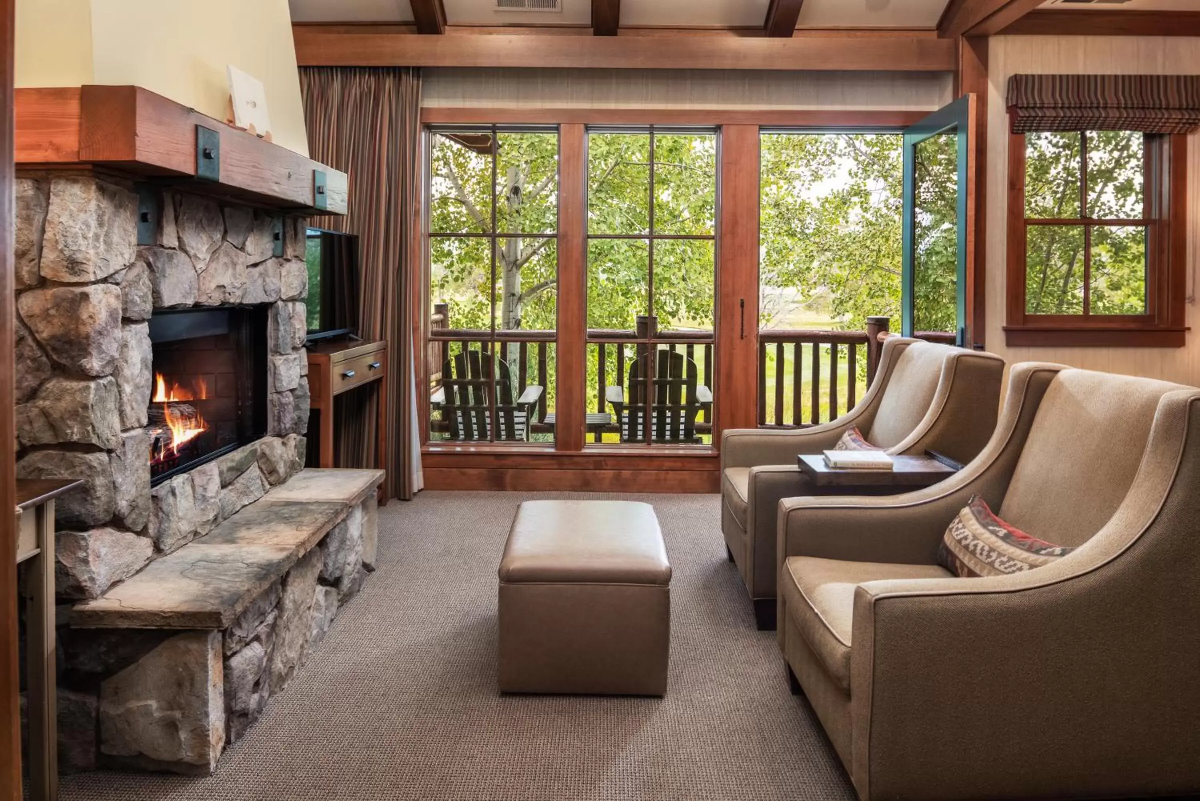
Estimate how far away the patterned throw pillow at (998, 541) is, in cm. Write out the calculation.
Opposite edges: (968, 501), (1066, 555)
True span ≈ 27.3 cm
Apparent span = √((1066 - 968)² + (555 - 501)²) = 112 px
Focal length ≈ 980 px
Distance = focal length × true span / apparent span = 980 × 27.3 / 112 = 238.9 cm
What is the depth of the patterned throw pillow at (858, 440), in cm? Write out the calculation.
Opposite edges: (833, 448), (883, 449)
True span ≈ 19.5 cm
Apparent span = √((883 - 833)² + (449 - 448)²) = 50 px
Distance = focal length × true span / apparent span = 980 × 19.5 / 50 = 382.2 cm
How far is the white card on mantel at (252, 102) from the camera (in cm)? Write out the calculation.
Opposite edges: (228, 66), (270, 140)
True span ≈ 27.2 cm
Apparent span = √((270 - 228)² + (140 - 66)²) = 85 px
Distance = focal length × true span / apparent span = 980 × 27.2 / 85 = 313.6 cm
